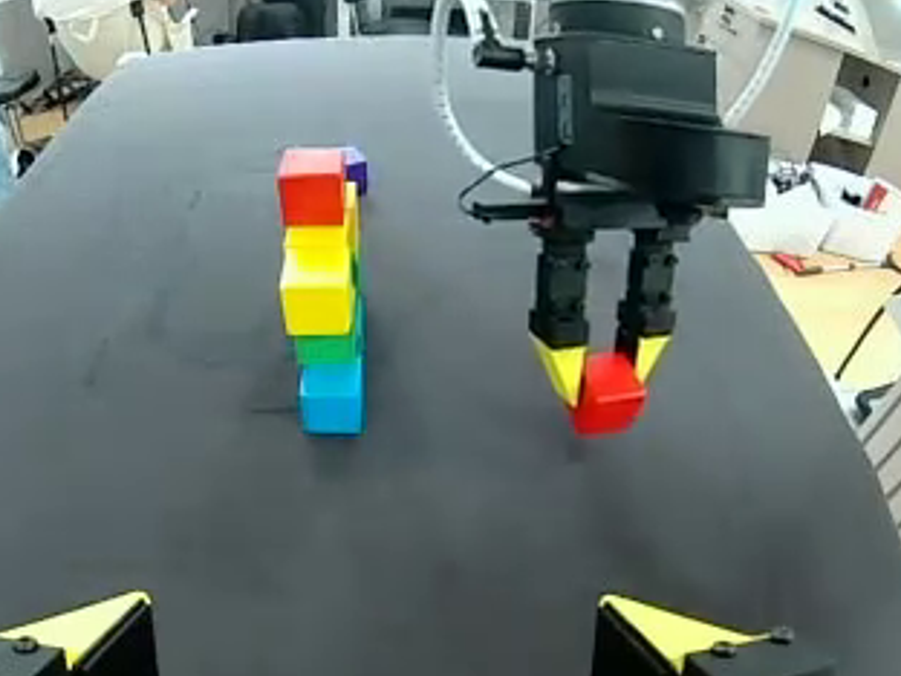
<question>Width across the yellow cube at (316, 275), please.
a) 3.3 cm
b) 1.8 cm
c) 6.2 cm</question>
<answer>a</answer>
